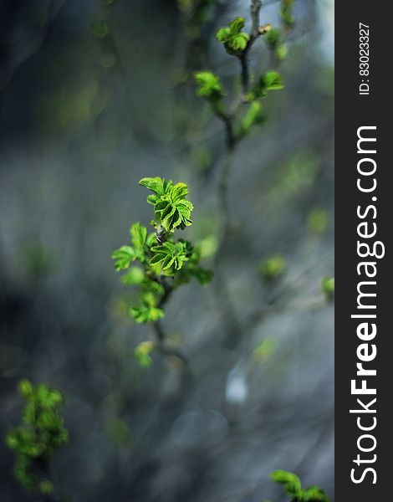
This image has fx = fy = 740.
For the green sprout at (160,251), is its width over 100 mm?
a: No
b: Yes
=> a
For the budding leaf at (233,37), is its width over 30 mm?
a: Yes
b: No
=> b
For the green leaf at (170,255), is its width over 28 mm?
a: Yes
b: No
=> b
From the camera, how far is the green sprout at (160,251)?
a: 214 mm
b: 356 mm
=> b
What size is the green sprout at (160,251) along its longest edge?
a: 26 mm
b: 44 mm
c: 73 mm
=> c
